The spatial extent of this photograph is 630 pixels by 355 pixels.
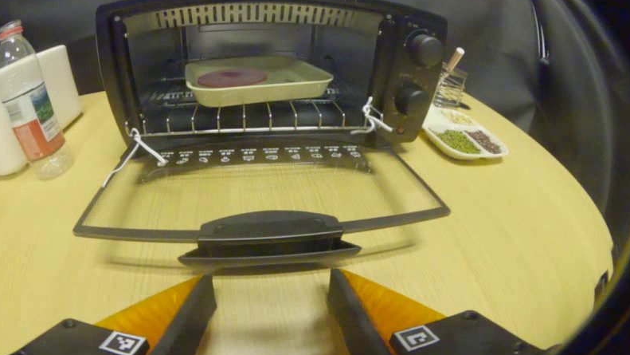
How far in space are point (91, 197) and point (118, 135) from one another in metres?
0.144

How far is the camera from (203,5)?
0.503 ft

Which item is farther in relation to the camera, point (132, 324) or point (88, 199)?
point (88, 199)

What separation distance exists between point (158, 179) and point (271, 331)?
0.202m

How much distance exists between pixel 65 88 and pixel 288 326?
508mm

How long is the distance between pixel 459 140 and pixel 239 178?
32.1cm

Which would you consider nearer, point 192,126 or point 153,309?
point 153,309

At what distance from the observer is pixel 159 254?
168 mm

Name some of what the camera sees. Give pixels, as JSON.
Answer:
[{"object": "small wire holder", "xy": [451, 88]}, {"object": "wire rack", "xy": [247, 116]}, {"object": "desk", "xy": [16, 257]}, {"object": "pale tray", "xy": [258, 83]}, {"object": "bottle", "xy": [25, 101]}]

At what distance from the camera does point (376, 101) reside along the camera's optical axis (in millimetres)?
262

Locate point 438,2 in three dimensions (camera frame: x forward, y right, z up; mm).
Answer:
(471, 372, 511)

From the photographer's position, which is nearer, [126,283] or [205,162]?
[126,283]

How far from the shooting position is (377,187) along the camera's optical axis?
260 mm

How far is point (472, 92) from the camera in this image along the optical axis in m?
0.648

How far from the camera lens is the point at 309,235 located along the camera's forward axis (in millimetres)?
153

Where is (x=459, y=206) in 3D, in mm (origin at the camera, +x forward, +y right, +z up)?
(254, 166, -38)

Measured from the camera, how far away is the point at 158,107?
9.94 inches

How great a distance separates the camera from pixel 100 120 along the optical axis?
12.48 inches
